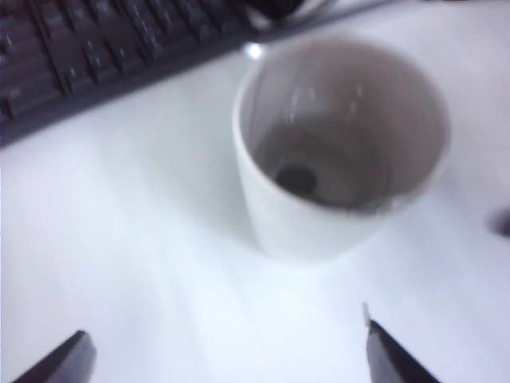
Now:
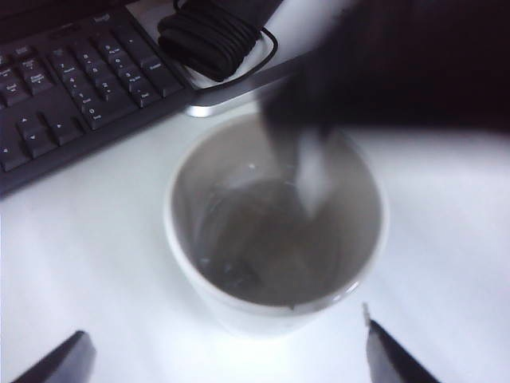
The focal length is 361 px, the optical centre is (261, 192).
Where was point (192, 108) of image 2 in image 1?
[250, 44]
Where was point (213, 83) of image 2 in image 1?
[271, 24]
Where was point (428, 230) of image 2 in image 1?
[479, 188]
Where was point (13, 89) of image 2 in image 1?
[79, 13]
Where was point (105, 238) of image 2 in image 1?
[160, 164]
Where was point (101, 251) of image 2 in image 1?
[156, 176]
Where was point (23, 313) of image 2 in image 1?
[84, 223]
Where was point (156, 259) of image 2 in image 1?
[206, 188]
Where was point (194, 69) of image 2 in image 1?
[254, 5]
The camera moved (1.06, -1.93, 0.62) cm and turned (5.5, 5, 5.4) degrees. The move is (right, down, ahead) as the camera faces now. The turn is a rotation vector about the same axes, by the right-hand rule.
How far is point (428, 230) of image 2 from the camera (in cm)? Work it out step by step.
Match in image 1: (479, 188)
Lens distortion: small
With the camera's turn undone = (479, 188) rotated by (-5.5, -5, -5.4) degrees = (439, 204)
Shift in y = 204 − 230 = -26 px
Pixels from centre = 204 − 192 = 12 px
Depth = (focal length × move down − pixels from centre × move ahead) ÷ shift = (361 × (-1.93) − 12 × 0.62) ÷ (-26) = (-696.73 − 7.44) ÷ (-26) = -704.17 ÷ (-26) = 27.1 cm
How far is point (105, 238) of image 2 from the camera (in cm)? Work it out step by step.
Match in image 1: (160, 164)
Lens distortion: small
With the camera's turn undone = (160, 164) rotated by (-5.5, -5, -5.4) degrees = (125, 210)
Shift in y = 210 − 238 = -28 px
Pixels from centre = 210 − 192 = 18 px
Depth = (focal length × move down − pixels from centre × move ahead) ÷ shift = (361 × (-1.93) − 18 × 0.62) ÷ (-28) = (-696.73 − 11.16) ÷ (-28) = -707.89 ÷ (-28) = 25.3 cm
